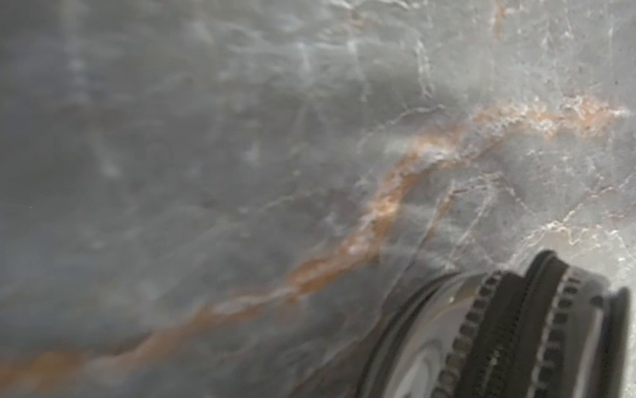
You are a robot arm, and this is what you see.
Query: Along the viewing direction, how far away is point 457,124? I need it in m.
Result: 0.107 m
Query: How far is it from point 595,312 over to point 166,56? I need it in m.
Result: 0.071 m
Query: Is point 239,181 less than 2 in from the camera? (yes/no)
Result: No
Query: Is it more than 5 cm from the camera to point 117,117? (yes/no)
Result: Yes
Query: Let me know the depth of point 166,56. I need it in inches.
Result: 3.1 in
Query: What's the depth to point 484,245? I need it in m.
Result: 0.118 m
